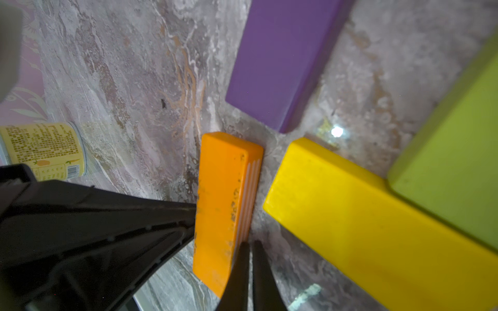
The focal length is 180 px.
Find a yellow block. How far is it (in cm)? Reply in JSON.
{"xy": [421, 268], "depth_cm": 4.7}
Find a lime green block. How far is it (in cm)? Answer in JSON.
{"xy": [443, 173], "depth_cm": 4.2}
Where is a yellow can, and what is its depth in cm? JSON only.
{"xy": [45, 146], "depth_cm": 20.7}
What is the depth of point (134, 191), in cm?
17.3
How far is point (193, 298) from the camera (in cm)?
14.7
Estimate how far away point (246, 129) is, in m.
0.088
